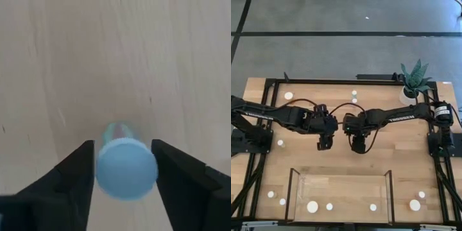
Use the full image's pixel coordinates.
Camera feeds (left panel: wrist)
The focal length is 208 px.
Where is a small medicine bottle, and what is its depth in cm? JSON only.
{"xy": [125, 168], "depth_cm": 8.3}
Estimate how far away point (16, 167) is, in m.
0.151
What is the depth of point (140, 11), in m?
0.139
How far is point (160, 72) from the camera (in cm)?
14.3
